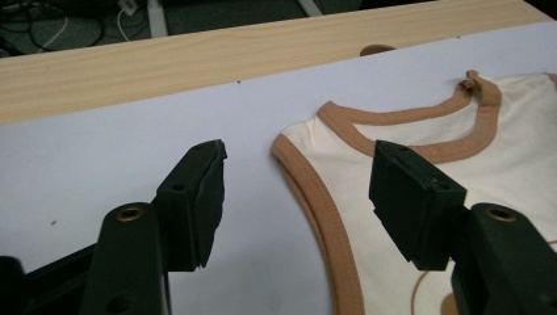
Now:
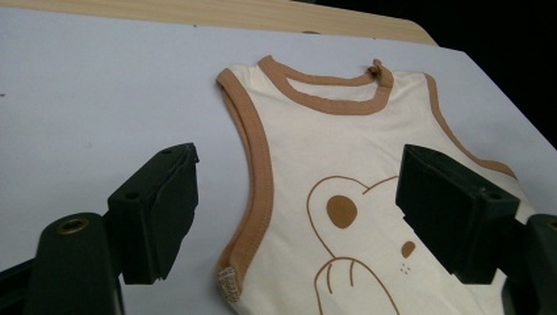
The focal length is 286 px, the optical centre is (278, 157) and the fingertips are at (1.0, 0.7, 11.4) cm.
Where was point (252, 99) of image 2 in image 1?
[317, 169]
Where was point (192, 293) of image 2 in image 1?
out of view
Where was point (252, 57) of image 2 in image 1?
[309, 106]
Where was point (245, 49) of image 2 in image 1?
[298, 98]
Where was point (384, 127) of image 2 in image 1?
[500, 168]
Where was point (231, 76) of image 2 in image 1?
[288, 144]
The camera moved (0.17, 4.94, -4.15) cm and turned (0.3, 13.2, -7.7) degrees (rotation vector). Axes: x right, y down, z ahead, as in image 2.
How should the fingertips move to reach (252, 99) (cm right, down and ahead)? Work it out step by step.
Same point in image 1: (317, 169)
Lens distortion: small
With the camera's turn undone = (317, 169) rotated by (-0.3, -13.2, 7.7) degrees = (249, 171)
Disparity in y = 171 - 99 = 72 px
Pixels from centre = 171 - 157 = 14 px
Depth = (focal length * move down - pixels from centre * move ahead) / disparity = (286 * 4.94 - 14 * (-4.15)) / 72 = (1412.84 - (-58.1)) / 72 = 1470.94 / 72 = 20.4 cm
Right of the camera = (x - centre x) * depth / focal length = (252 - 278) * 20.4 / 286 = -1.9 cm
Down from the camera = (y - centre y) * depth / focal length = (99 - 157) * 20.4 / 286 = -4.1 cm
From the fingertips = (right, down, depth) - fingertips = (-1.9, -4.1, 20.4) - (1.0, 0.7, 11.4) = (-2.9, -4.8, 9.0) cm
If I closed now, would that point be between the fingertips? no
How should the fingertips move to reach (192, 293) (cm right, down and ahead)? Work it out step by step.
Same point in image 1: out of view, so can't triangulate
Depth: about 13.1 cm
Right of the camera = (x - centre x) * depth / focal length = (192 - 278) * 13.1 / 286 = -3.9 cm
Down from the camera = (y - centre y) * depth / focal length = (293 - 157) * 13.1 / 286 = 6.2 cm
From the fingertips = (right, down, depth) - fingertips = (-3.9, 6.2, 13.1) - (1.0, 0.7, 11.4) = (-4.9, 5.5, 1.7) cm
If I closed now, would that point be between the fingertips? no
